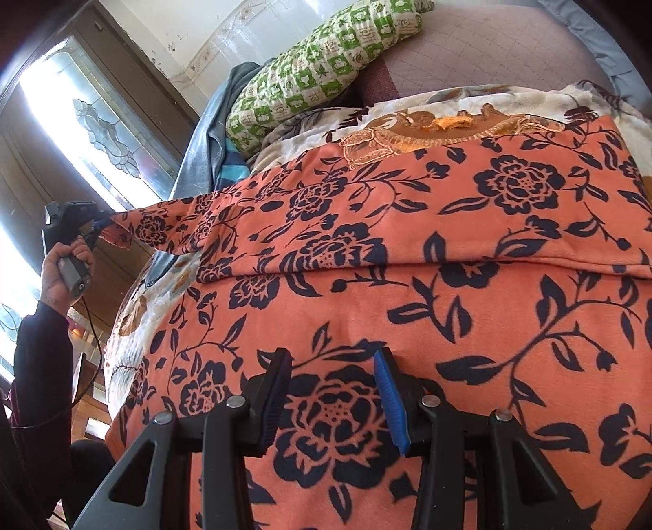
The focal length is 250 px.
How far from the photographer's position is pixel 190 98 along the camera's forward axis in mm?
802

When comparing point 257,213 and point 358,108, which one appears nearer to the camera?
point 257,213

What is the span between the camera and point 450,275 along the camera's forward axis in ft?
0.41

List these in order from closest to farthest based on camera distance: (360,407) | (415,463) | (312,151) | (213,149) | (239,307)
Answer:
(415,463)
(360,407)
(239,307)
(312,151)
(213,149)

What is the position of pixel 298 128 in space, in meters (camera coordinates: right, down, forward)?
(-0.067, -0.328, 0.441)

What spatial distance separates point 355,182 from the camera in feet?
0.75

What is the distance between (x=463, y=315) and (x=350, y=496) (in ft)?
0.32

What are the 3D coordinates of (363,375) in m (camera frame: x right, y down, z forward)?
(0.016, 0.042, 0.115)

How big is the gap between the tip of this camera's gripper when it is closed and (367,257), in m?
0.06

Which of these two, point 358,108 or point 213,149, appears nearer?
point 358,108

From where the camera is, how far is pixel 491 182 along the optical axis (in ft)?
0.47

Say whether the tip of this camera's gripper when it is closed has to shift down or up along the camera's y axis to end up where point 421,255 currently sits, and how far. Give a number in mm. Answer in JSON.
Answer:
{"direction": "up", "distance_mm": 55}

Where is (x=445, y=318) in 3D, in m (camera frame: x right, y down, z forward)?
(0.056, 0.015, 0.113)

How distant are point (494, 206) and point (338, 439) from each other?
0.16 m

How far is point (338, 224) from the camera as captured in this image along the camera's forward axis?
0.20 meters

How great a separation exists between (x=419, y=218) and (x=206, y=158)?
516 mm

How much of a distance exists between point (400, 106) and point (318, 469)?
1.516 feet

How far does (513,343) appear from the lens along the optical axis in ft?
0.29

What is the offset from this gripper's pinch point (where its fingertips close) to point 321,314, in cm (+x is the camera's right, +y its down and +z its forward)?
(-0.7, -2.0, 2.2)

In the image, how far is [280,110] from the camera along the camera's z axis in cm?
40.8

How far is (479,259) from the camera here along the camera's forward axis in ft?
0.39

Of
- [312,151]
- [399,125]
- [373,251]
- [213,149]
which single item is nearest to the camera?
[373,251]

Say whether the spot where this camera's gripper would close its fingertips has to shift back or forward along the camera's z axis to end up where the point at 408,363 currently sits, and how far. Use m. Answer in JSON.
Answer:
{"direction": "back", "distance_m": 0.020}

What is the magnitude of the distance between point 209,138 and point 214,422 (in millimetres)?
592

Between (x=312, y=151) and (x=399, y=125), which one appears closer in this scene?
(x=399, y=125)

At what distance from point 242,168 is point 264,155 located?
0.188ft

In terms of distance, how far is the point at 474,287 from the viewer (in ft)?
0.37
